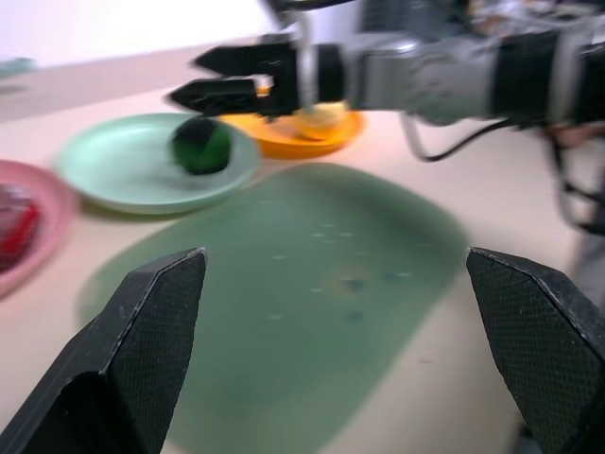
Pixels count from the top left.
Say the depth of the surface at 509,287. That's 8 cm.
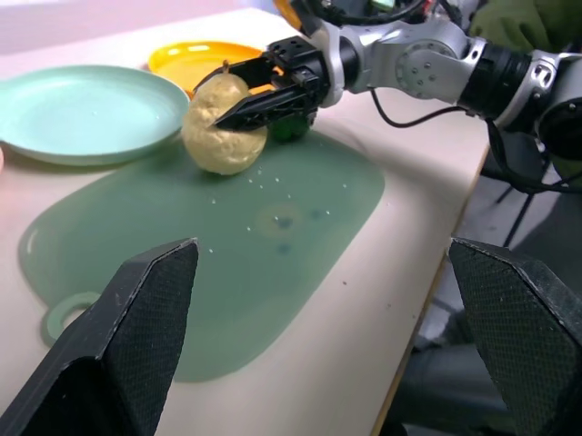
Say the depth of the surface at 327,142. That's 41 cm.
